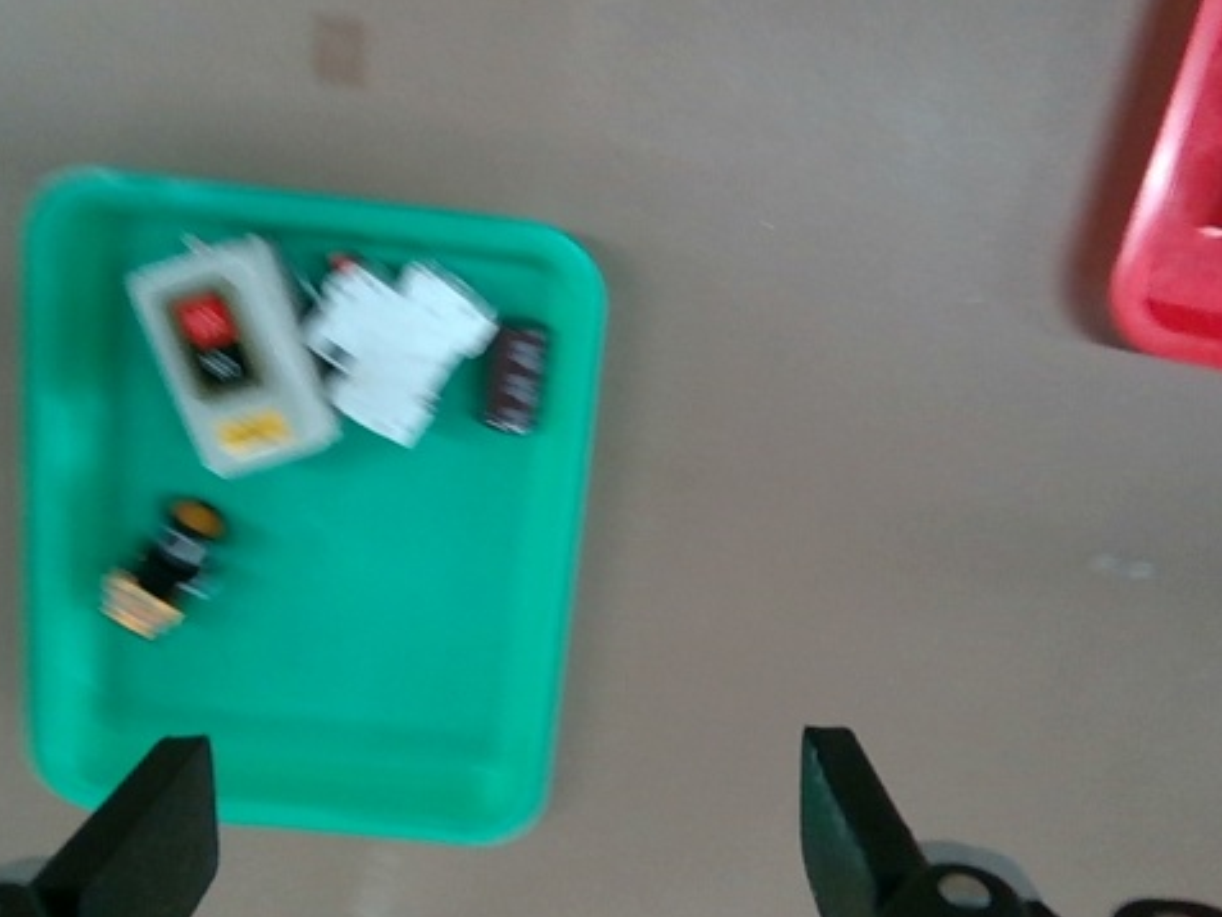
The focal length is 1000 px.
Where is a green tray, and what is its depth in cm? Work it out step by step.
Pixel: (367, 672)
Edges: (27, 480), (577, 541)
Span in pixels = √((577 - 27)² + (541 - 480)²) = 553 px
Physical span ≈ 26.4 cm
Distance from the camera = focal length × physical span / span in pixels = 1000 × 26.4 / 553 = 47.7 cm
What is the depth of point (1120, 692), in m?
0.545
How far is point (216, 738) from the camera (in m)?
0.538
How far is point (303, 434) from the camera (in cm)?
44.5
